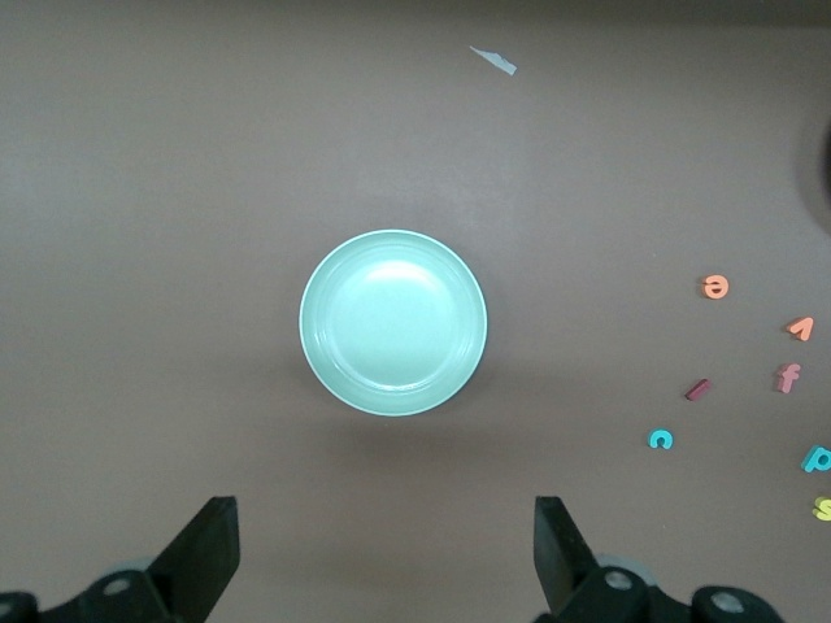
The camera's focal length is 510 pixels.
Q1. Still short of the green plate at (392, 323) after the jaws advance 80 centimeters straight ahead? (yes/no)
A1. no

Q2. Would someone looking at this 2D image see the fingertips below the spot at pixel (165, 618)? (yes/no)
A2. no

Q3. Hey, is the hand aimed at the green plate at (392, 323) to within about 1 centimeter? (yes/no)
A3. no

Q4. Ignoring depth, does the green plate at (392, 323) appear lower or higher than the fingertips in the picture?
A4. higher

